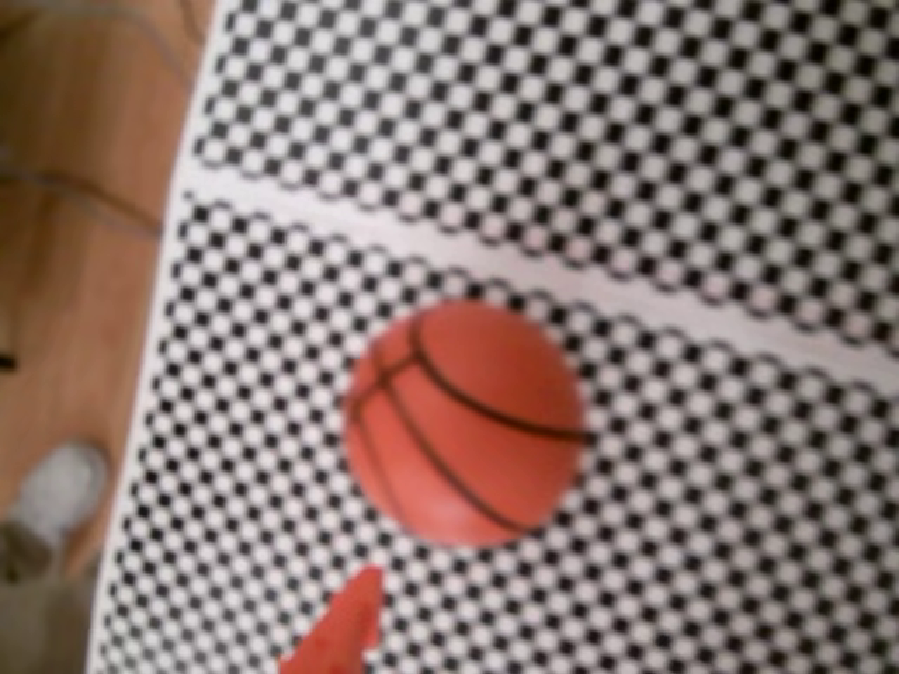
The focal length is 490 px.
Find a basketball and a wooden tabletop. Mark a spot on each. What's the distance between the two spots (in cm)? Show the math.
Basketball: pixel (464, 423), depth ≈ 10.1 cm
Wooden tabletop: pixel (84, 281), depth ≈ 93.2 cm
Offset across the image ≈ 70.8 cm
Depth offset = 93.2 − 10.1 = 83.1 cm
Total distance = √(offset across the image² + depth offset²) = √(70.8² + 83.1²) = 109.2 cm
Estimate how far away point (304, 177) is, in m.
0.159
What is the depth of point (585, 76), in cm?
14.5
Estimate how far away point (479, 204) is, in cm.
15.3
